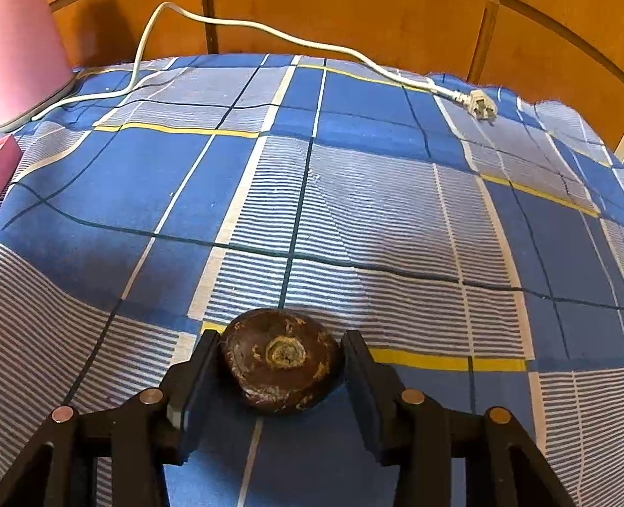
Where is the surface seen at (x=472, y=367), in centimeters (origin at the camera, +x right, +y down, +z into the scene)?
(7.6, 5.3, 12.4)

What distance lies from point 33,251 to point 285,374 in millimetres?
160

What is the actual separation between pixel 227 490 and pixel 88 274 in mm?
128

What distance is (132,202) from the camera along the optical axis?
17.0cm

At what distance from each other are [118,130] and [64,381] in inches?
8.51

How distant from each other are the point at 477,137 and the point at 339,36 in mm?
232

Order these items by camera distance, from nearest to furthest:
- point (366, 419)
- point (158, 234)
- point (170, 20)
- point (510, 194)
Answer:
1. point (366, 419)
2. point (158, 234)
3. point (510, 194)
4. point (170, 20)

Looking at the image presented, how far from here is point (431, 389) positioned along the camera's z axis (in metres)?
0.117

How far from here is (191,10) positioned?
1.021ft

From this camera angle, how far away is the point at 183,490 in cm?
8.1

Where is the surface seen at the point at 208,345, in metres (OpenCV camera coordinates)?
(-0.037, 0.033, 0.102)

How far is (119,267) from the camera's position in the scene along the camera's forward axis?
0.456ft

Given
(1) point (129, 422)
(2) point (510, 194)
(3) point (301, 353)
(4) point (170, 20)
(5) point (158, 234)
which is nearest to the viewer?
(1) point (129, 422)

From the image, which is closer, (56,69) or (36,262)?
(36,262)

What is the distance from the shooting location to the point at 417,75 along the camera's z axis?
34.0cm

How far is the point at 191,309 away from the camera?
13.1cm

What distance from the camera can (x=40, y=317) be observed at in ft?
0.347

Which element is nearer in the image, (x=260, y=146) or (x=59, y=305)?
(x=59, y=305)

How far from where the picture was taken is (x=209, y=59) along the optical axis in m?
0.329

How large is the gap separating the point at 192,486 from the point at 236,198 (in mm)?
152

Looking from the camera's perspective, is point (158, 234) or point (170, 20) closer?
point (158, 234)

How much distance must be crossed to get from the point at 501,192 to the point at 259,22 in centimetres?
36.6

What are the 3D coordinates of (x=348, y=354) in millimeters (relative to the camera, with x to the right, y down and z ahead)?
(13, 36, 106)
